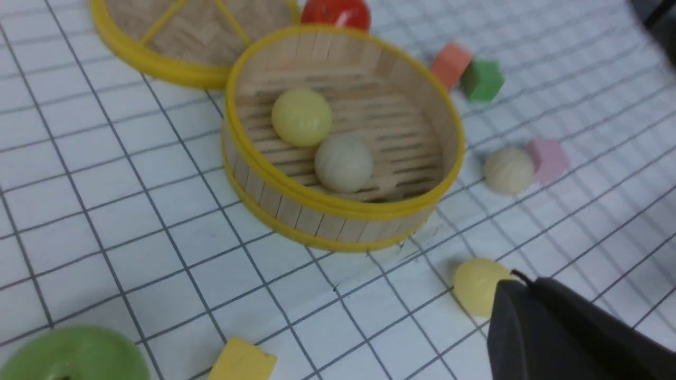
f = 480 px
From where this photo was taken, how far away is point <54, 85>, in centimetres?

43 centimetres

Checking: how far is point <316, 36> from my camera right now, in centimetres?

47 centimetres

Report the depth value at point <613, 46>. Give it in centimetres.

82 centimetres

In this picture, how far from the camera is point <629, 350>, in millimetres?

87 millimetres

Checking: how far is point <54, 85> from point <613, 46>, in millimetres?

836 millimetres

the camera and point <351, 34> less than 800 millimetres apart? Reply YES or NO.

YES

